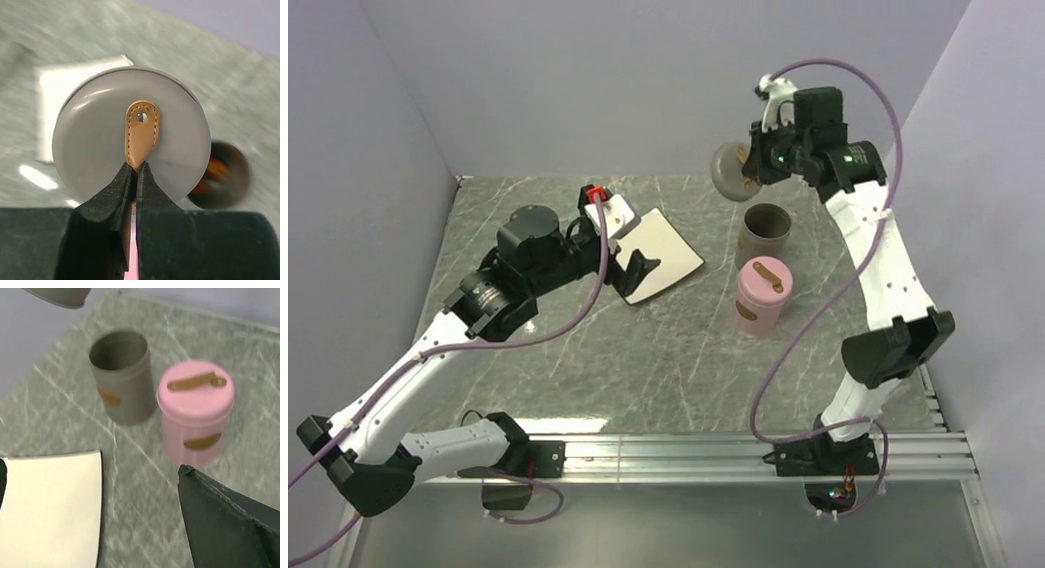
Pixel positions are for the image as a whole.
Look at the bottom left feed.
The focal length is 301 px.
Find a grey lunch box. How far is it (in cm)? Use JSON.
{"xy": [121, 377], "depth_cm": 48.9}
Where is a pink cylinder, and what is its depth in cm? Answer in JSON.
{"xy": [195, 409], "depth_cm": 40.4}
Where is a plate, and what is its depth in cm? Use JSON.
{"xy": [51, 513], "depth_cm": 52.9}
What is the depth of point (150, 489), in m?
0.53
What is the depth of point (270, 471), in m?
0.50
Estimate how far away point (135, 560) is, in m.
0.47
